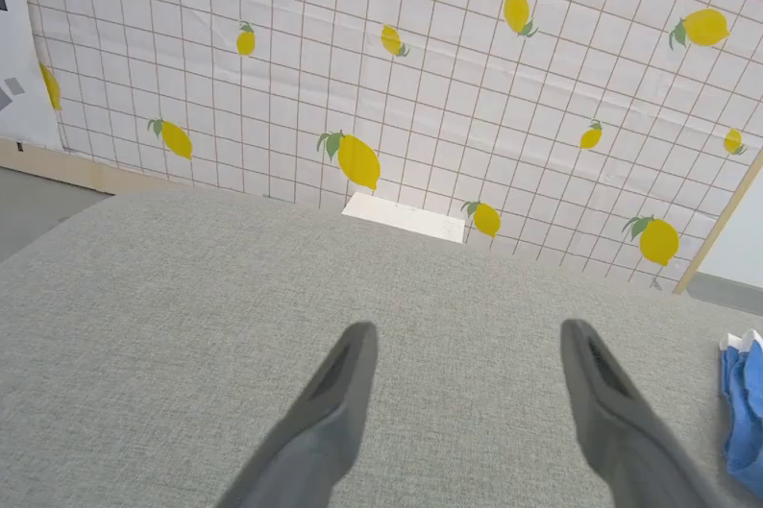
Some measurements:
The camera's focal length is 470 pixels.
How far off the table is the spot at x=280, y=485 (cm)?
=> 11.8
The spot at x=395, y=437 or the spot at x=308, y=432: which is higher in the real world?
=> spot at x=308, y=432
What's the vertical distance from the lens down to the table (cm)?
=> 18.5
